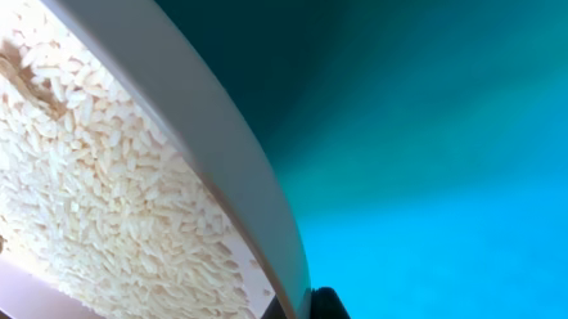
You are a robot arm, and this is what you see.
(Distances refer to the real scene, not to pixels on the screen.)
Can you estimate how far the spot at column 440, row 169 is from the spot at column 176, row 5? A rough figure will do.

4 in

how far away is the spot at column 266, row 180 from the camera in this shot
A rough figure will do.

3 in

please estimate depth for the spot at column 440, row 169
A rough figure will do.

6 in

